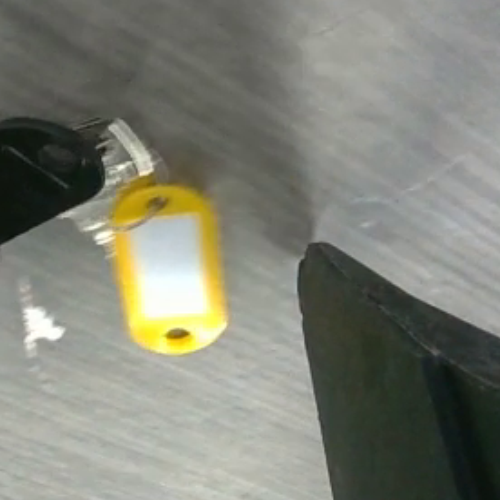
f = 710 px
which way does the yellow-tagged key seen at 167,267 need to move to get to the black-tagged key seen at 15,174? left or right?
Left.

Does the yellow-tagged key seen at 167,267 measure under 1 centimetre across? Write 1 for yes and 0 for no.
0

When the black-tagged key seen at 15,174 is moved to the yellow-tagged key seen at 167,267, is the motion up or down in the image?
Down.

